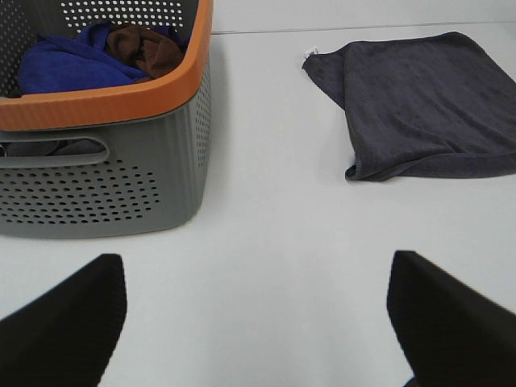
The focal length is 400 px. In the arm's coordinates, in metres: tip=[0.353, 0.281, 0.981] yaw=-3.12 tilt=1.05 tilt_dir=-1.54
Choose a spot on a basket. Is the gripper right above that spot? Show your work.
Basket: pixel (142, 185)
Going straight down, the gripper lands: below the picture
Offset right in the picture ≈ -0.100 m
Offset up in the picture ≈ 0.165 m
Picture right, in the arm's axes = (cos(yaw), sin(yaw)) = (cos(-3.12), sin(-3.12)) = (-1.000, -0.022)
Picture up, in the arm's axes = (-sin(yaw), cos(yaw)) = (0.022, -1.000)
Move = offset right × picture right + offset up × picture up = -0.100 × (-1.000, -0.022) + 0.165 × (0.022, -1.000) = (0.104, -0.163) m
Goal = tip + move = (0.353, 0.281) + (0.104, -0.163) = (0.457, 0.118) m
Distance to move = √(0.104² + (-0.163)²) = 0.193 m
Lined up (within 0.02 m)? 0.193 ≥ 0.02, so no
